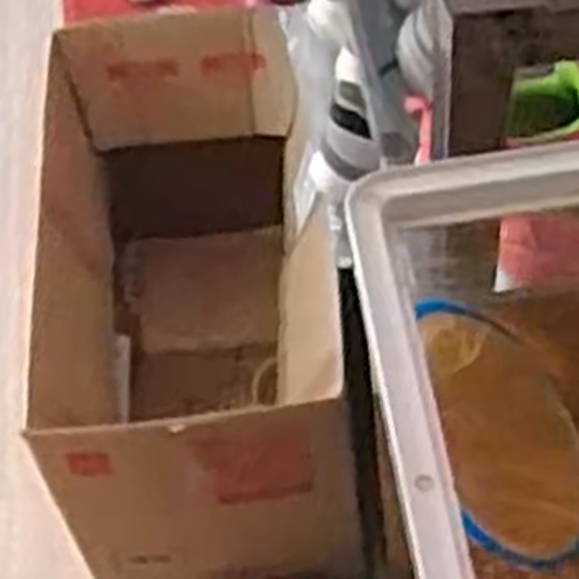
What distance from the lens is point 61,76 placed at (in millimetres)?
1429

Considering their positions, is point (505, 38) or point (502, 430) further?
point (505, 38)

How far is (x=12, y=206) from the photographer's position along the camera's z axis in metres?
2.067

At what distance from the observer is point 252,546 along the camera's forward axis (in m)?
1.263

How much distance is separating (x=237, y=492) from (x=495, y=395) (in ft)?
2.493

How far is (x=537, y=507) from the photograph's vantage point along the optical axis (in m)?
0.439

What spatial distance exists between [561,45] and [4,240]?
5.372ft

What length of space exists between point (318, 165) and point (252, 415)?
235 millimetres

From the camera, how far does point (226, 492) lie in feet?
3.950

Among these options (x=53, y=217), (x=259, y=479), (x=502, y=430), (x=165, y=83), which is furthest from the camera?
(x=165, y=83)

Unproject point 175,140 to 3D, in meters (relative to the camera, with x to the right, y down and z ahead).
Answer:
(-0.134, -0.174, 1.527)

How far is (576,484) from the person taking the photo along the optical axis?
1.457ft

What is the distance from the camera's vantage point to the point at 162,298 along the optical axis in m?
1.679

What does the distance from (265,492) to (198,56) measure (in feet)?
1.827

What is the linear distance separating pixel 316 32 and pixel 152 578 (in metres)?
0.592

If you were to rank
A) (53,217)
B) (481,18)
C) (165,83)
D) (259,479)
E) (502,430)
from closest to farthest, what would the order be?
(502,430) < (481,18) < (259,479) < (53,217) < (165,83)

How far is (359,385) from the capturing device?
1083mm

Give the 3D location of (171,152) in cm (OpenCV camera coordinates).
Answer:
(-13.9, -16.2, 153.3)

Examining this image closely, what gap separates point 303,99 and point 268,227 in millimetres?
384

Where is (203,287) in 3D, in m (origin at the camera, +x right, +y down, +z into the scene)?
(-0.113, -0.001, 1.658)

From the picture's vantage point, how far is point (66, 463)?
3.774ft

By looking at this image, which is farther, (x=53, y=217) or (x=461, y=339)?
(x=53, y=217)

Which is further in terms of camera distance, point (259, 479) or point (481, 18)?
point (259, 479)
